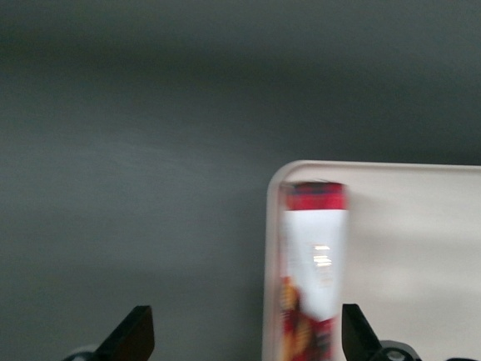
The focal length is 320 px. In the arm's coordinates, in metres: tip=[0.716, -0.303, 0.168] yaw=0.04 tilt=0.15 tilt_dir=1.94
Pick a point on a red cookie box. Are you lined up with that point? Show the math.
Red cookie box: at (312, 292)
Going straight down, the gripper lands at: (263, 254)
Offset right in the picture: about 0.039 m
Offset up in the picture: about -0.006 m
Picture right, in the arm's axes = (cos(yaw), sin(yaw)) = (cos(0.04), sin(0.04)) = (0.999, 0.040)
Picture up, in the arm's axes = (-sin(yaw), cos(yaw)) = (-0.040, 0.999)
Move = offset right * picture right + offset up * picture up = 0.039 * (0.999, 0.040) + (-0.006) * (-0.040, 0.999) = (0.039, -0.004) m
New position = tip + move = (0.716, -0.303) + (0.039, -0.004) = (0.755, -0.307) m
Length of the move = sqrt(0.039^2 + (-0.004)^2) = 0.039 m
Lined up (within 0.02 m)? 0.039 >= 0.02, so no
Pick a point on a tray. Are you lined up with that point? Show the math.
Tray: at (433, 250)
Going straight down, the gripper lands at: (263, 254)
Offset right in the picture: about 0.161 m
Offset up in the picture: about 0.003 m
Picture right, in the arm's axes = (cos(yaw), sin(yaw)) = (cos(0.04), sin(0.04)) = (0.999, 0.040)
Picture up, in the arm's axes = (-sin(yaw), cos(yaw)) = (-0.040, 0.999)
Move = offset right * picture right + offset up * picture up = 0.161 * (0.999, 0.040) + 0.003 * (-0.040, 0.999) = (0.161, 0.009) m
New position = tip + move = (0.716, -0.303) + (0.161, 0.009) = (0.877, -0.294) m
Length of the move = sqrt(0.161^2 + 0.009^2) = 0.161 m
Lined up (within 0.02 m)? 0.161 >= 0.02, so no
